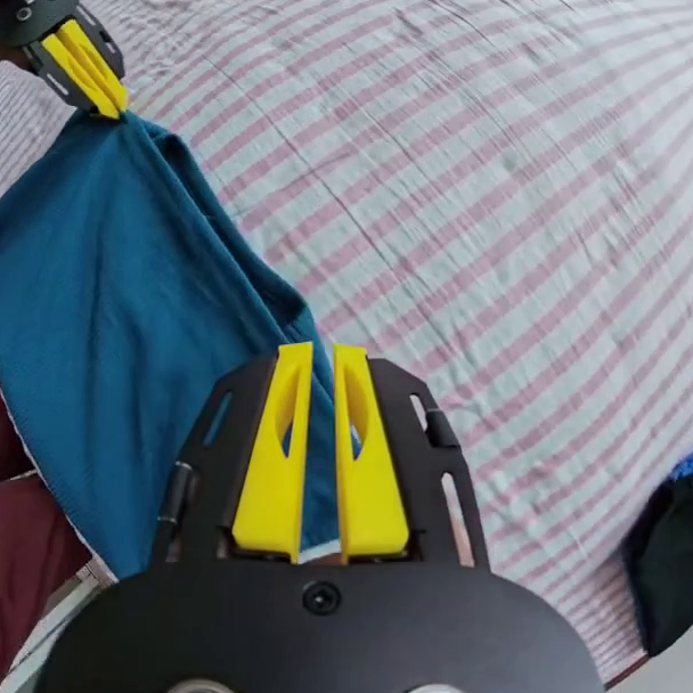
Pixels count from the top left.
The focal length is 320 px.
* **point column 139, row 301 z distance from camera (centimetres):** 27.6
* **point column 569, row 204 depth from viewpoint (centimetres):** 26.1
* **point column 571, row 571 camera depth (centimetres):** 27.2
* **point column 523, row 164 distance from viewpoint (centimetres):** 26.2
